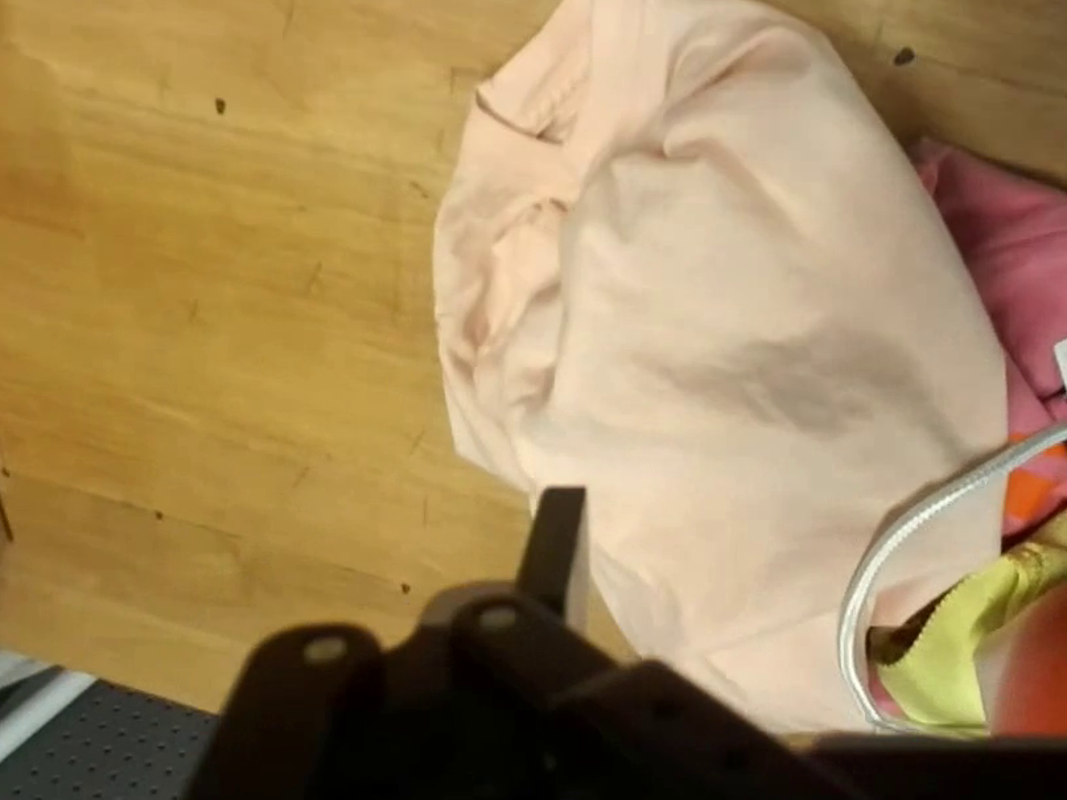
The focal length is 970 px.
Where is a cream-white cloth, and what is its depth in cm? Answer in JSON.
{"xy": [724, 358], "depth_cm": 30.9}
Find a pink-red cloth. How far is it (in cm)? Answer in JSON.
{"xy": [1059, 272], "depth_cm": 32.4}
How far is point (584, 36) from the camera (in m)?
0.316
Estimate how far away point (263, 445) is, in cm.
46.1
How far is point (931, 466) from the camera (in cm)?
29.9
